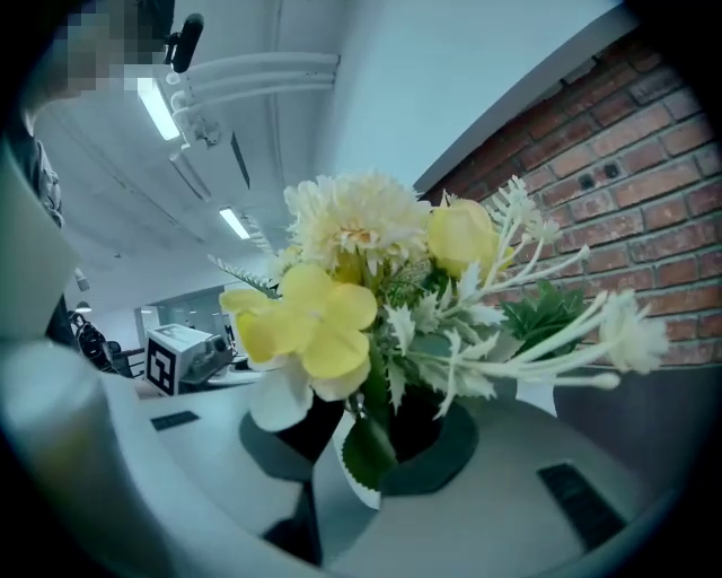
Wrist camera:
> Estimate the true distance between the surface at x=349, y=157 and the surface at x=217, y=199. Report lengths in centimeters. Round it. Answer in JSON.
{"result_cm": 224}
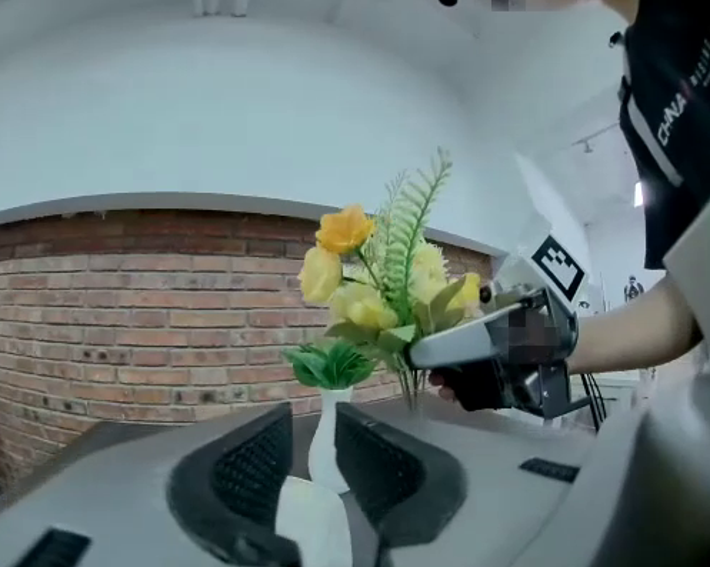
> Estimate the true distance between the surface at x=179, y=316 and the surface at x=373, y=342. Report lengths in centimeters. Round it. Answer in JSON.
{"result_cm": 64}
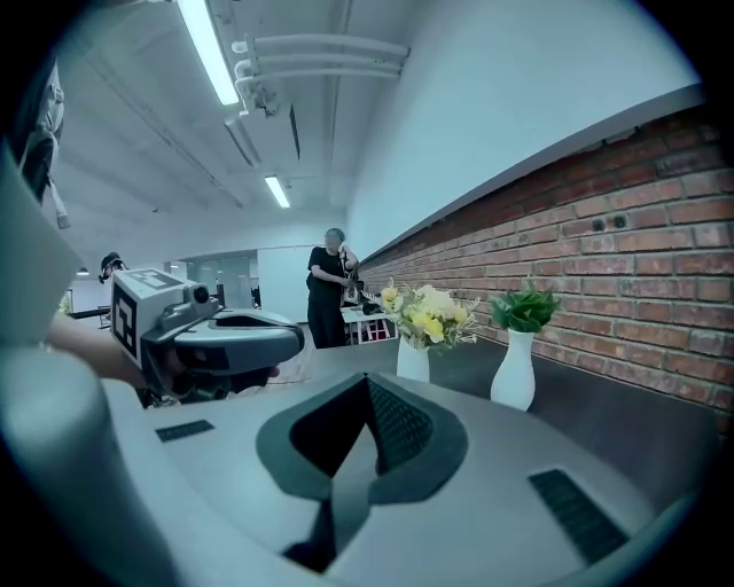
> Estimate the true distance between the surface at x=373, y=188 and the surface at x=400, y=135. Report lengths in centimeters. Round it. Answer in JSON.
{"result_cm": 86}
